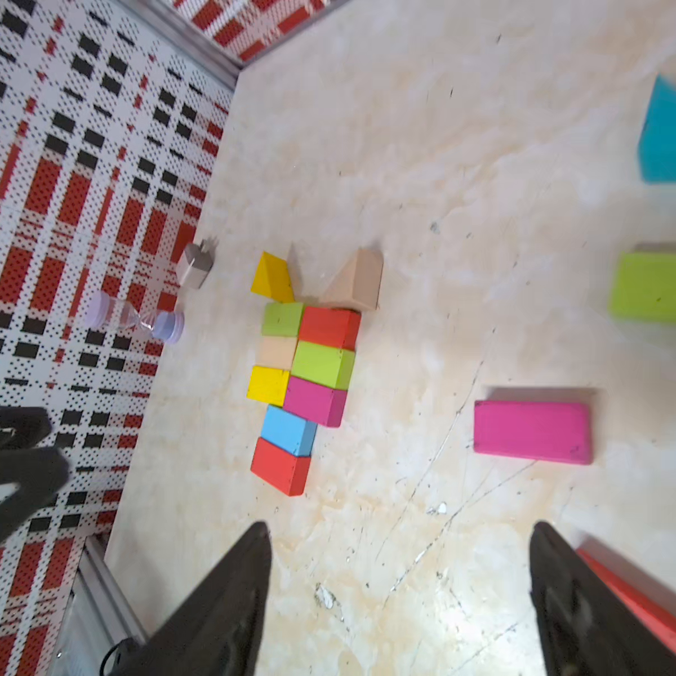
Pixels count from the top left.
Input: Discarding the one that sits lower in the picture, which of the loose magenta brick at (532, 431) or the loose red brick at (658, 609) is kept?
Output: the loose magenta brick
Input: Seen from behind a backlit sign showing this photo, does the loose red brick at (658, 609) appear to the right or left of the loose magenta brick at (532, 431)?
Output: left
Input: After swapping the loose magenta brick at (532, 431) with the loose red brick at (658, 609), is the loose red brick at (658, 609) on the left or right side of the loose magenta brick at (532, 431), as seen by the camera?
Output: left
